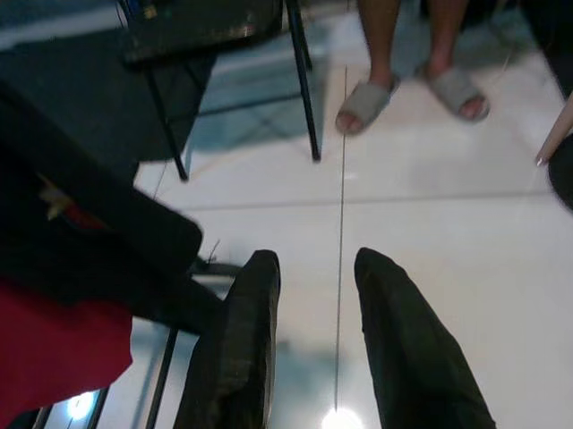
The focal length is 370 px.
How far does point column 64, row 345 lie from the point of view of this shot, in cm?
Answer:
31.7 centimeters
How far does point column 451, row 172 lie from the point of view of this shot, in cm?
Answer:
85.7 centimeters
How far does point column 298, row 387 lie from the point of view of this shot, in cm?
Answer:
70.0 centimeters
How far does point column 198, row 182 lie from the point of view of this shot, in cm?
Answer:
103.9 centimeters
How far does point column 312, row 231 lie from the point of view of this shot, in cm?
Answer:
86.2 centimeters
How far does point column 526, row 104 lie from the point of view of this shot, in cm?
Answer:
89.4 centimeters
